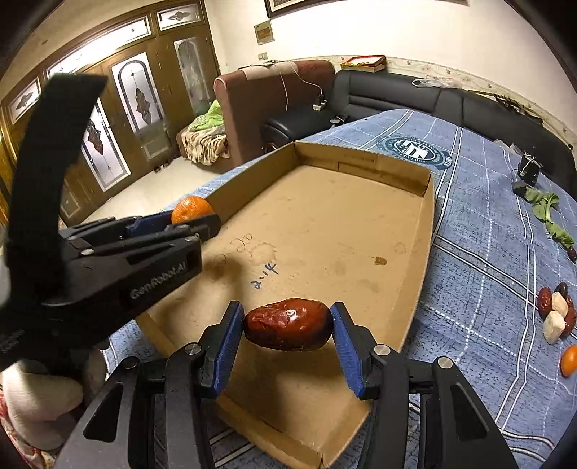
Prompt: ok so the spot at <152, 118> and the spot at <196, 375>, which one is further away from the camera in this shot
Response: spot at <152, 118>

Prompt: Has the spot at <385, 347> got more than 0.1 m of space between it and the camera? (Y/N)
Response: N

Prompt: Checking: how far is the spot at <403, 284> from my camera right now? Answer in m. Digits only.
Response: 0.162

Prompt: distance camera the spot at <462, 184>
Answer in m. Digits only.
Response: 0.250

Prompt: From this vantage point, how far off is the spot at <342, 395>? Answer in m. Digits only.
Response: 0.117

